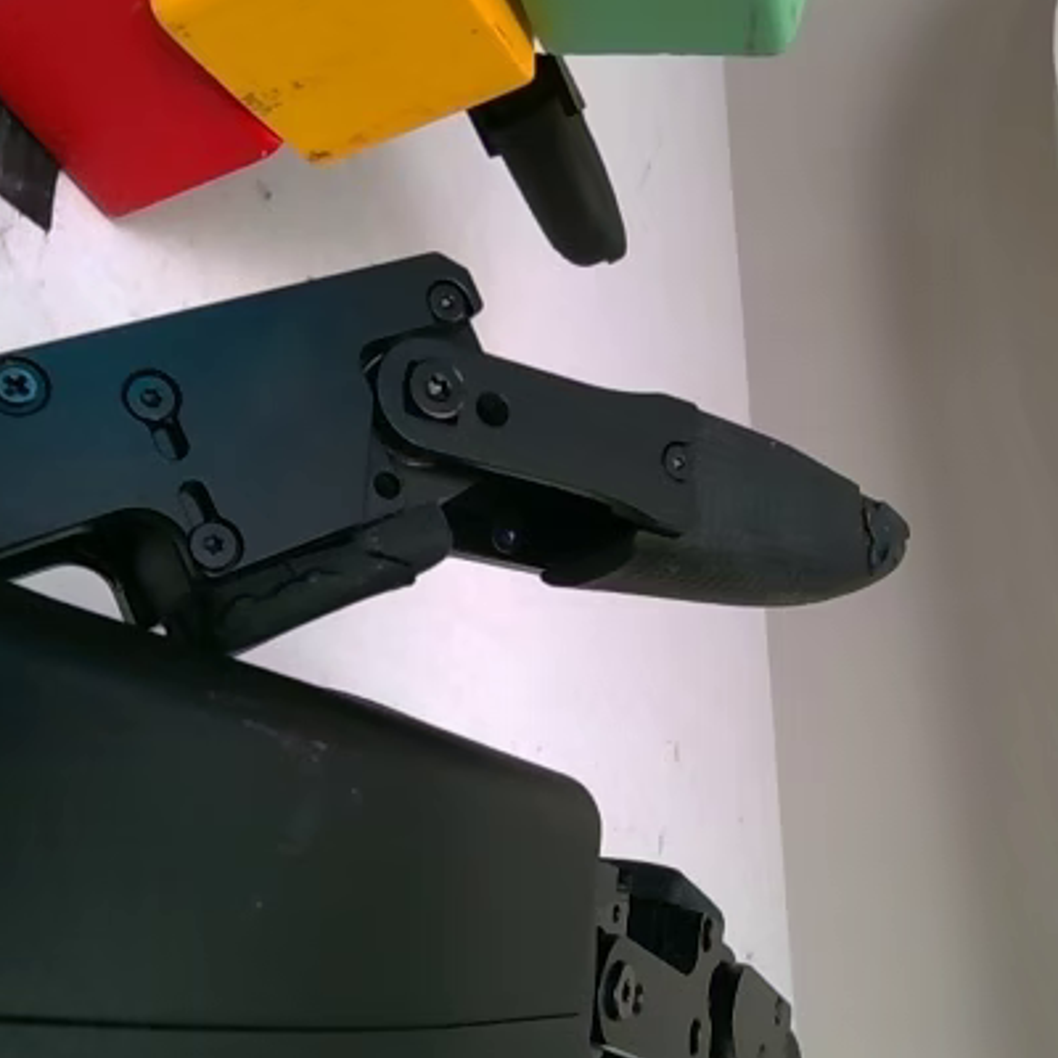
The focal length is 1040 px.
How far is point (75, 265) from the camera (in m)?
0.213
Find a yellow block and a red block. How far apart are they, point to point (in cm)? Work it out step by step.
Yellow block: pixel (358, 14), depth ≈ 17.2 cm
Red block: pixel (46, 11), depth ≈ 18.2 cm
Difference across the image ≈ 5.7 cm
Depth difference = 18.2 - 17.2 = 1.0 cm
Distance = √(difference across the image² + depth difference²) = √(5.7² + 1.0²) = 5.8 cm
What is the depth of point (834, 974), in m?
0.809
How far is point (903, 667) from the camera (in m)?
0.870
